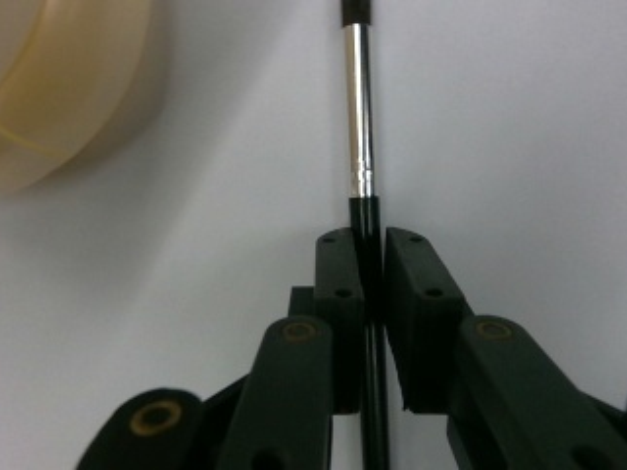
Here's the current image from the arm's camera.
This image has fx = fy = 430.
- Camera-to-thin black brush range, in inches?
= 4.2
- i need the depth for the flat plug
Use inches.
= No flat plug in view.
